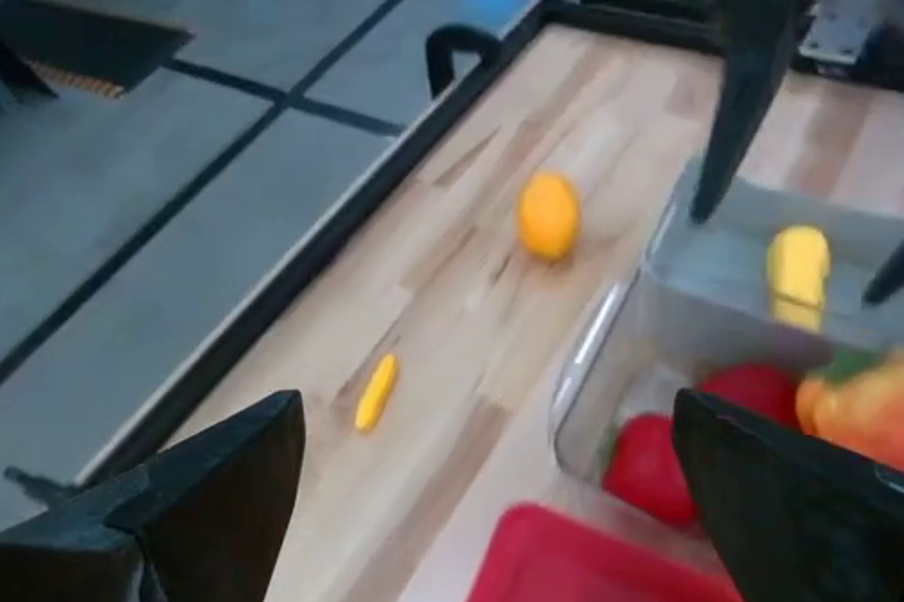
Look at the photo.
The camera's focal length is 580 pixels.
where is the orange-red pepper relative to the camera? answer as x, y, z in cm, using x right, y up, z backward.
21.7, -4.1, -27.4
